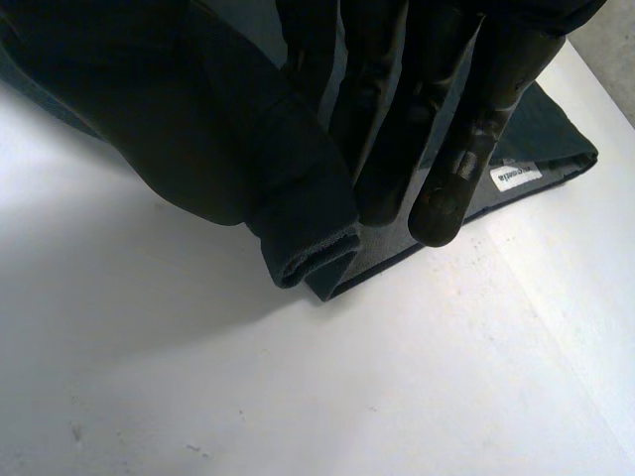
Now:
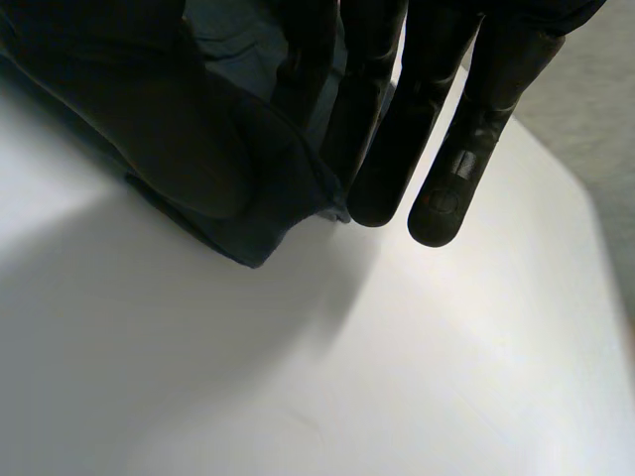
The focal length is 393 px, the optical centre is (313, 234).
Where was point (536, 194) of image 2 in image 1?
out of view
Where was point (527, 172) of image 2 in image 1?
out of view
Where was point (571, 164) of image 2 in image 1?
out of view
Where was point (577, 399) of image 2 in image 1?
out of view
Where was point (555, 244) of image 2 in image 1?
out of view
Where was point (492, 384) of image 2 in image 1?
out of view
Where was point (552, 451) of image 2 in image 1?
out of view
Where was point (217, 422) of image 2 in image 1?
out of view
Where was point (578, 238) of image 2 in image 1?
out of view
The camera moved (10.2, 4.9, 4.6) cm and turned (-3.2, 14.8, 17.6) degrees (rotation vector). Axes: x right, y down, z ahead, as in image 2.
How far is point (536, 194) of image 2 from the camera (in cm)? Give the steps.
In image 1: out of view, so can't triangulate
Estimated depth: about 46.2 cm
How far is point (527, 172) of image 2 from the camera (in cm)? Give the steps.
In image 1: out of view, so can't triangulate
Estimated depth: about 49.5 cm
